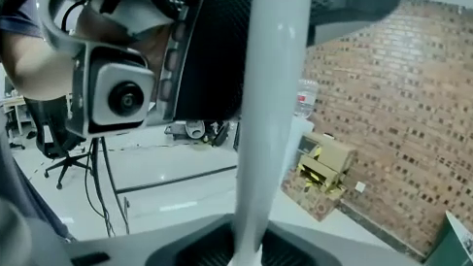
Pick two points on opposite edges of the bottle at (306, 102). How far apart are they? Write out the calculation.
Actual size ≈ 39.7 cm
Edge pixels: (304, 118), (309, 80)
Apparent size = √((309 − 304)² + (118 − 80)²) = 38 px
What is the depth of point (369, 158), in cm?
117.4
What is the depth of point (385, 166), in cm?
105.2
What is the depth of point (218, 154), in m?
2.12
